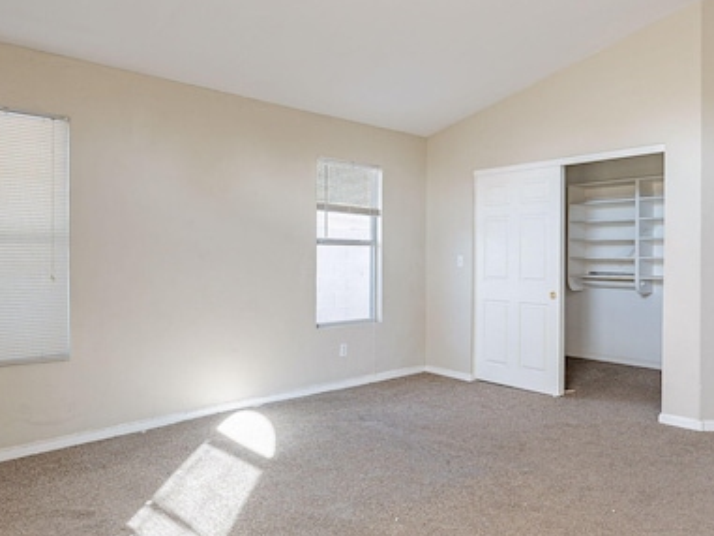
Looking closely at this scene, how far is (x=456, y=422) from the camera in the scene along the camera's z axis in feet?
13.7

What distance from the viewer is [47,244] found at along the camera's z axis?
151 inches

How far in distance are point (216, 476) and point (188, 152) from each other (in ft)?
7.76

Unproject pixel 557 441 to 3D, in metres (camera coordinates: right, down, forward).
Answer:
(1.37, 1.18, 3.68)

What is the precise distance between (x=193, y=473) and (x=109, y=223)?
1.78 meters

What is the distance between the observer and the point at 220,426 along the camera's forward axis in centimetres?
418

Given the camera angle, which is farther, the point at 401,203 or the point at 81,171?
the point at 401,203

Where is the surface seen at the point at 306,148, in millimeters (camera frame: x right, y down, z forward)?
(-428, -1058, 5006)

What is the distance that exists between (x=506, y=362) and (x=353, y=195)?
2.18 m

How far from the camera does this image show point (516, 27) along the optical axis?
391 cm

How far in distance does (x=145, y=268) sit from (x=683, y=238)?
3929 millimetres

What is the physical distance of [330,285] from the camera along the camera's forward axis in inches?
207

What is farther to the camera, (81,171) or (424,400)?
(424,400)

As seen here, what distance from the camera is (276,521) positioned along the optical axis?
8.84ft

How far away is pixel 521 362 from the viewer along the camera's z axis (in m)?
5.11

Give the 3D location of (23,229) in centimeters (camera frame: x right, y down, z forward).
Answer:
(-206, -24, 374)

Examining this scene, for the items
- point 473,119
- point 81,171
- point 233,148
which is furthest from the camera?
point 473,119

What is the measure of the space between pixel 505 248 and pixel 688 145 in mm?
1857

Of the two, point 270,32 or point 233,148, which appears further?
point 233,148

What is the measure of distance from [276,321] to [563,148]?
289 centimetres

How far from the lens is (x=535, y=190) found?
194 inches

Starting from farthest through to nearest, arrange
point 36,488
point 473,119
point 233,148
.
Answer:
point 473,119, point 233,148, point 36,488

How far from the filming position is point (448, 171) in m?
5.70
